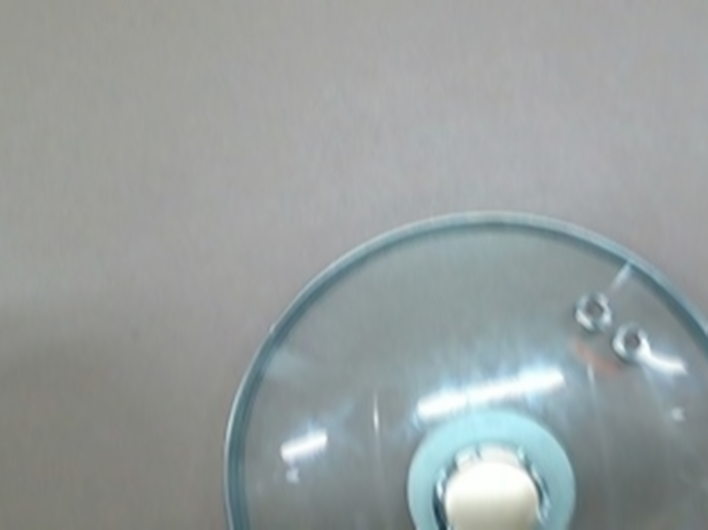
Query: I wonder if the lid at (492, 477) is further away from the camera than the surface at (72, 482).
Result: No
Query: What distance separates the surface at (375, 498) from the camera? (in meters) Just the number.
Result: 0.406
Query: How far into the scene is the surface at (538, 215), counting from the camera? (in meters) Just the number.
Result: 0.406
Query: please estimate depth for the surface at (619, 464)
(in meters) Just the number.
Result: 0.392
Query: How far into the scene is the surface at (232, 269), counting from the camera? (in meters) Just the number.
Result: 0.424
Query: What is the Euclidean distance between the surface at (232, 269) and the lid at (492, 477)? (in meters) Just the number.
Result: 0.153
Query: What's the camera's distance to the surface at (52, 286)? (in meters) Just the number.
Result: 0.435
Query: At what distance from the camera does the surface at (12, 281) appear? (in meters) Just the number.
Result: 0.438
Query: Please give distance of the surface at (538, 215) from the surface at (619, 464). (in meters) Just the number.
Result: 0.119
